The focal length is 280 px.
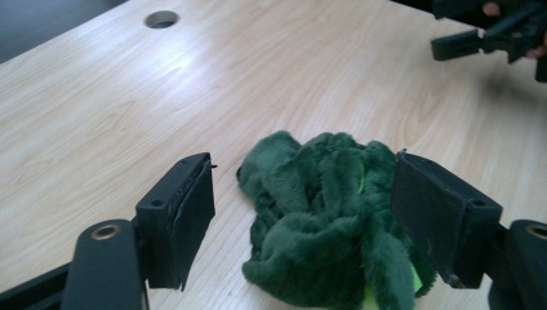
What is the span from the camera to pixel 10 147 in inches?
10.89

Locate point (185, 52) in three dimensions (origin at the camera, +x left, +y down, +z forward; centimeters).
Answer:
(11.6, -13.4, 36.5)

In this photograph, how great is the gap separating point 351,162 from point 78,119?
0.955 feet

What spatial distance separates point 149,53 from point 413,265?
372 mm

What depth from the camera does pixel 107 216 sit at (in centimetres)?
23.7

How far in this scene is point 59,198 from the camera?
246 millimetres

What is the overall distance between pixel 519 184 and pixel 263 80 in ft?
0.907

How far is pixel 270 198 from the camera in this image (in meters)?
0.217

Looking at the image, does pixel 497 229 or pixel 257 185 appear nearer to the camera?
pixel 497 229

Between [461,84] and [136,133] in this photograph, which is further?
[461,84]

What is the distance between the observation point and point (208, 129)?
290mm

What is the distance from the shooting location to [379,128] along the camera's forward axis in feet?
0.961

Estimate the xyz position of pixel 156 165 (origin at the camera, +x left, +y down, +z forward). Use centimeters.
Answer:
(11.1, 1.0, 26.6)

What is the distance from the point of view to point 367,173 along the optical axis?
0.169 m

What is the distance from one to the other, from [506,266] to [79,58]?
0.447 metres

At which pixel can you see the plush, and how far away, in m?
(323, 220), 0.157 m

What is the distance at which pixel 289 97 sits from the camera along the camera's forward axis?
318 millimetres

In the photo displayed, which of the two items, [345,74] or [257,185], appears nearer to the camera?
[257,185]
